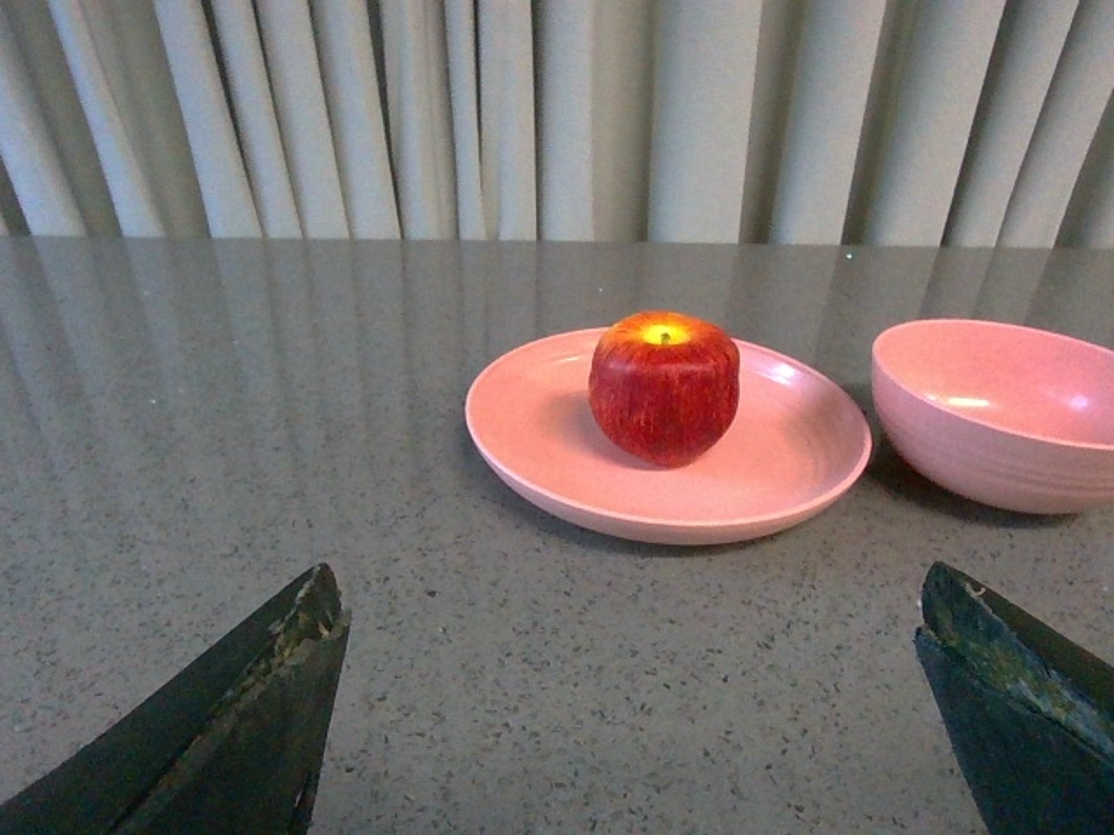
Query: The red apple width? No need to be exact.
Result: 7 centimetres
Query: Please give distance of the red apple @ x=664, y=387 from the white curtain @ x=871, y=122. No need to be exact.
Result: 54 centimetres
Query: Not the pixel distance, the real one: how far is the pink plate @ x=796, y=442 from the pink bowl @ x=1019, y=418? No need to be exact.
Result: 13 centimetres
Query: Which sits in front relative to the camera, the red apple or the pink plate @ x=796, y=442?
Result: the red apple
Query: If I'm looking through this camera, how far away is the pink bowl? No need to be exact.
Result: 37 centimetres
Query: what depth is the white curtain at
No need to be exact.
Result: 68 centimetres
